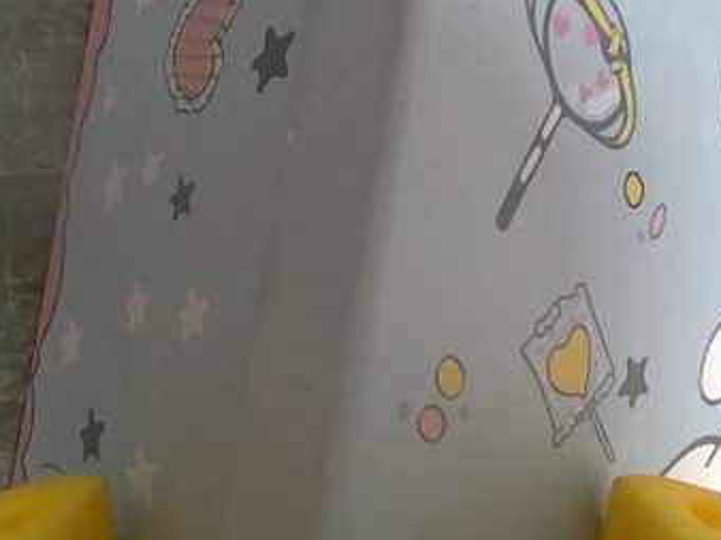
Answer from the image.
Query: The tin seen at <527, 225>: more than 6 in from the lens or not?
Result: No.
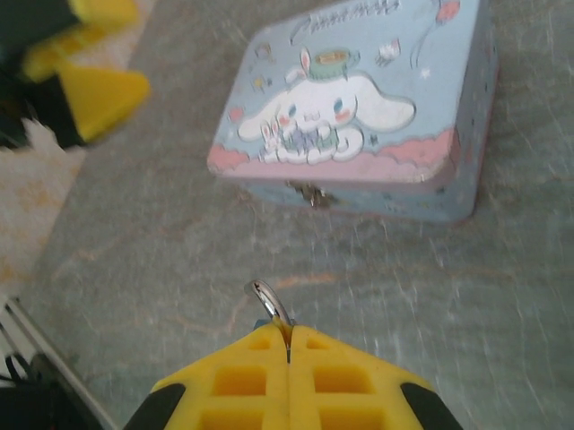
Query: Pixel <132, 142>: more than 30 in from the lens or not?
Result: No.
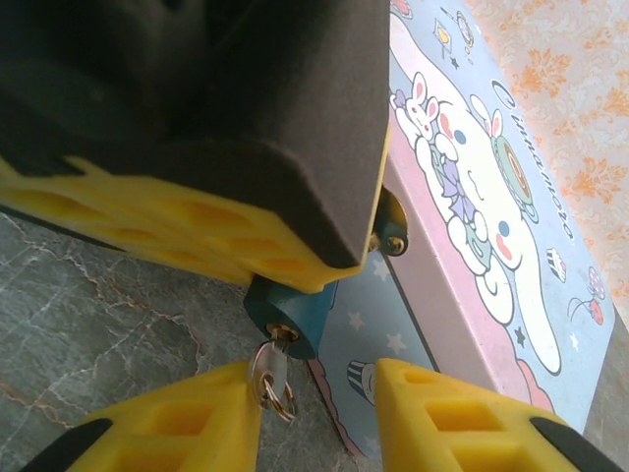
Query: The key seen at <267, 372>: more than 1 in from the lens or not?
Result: Yes.
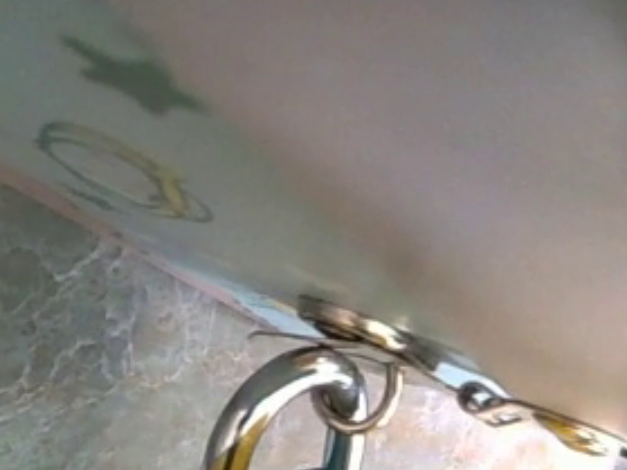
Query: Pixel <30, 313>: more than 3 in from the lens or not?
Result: Yes.
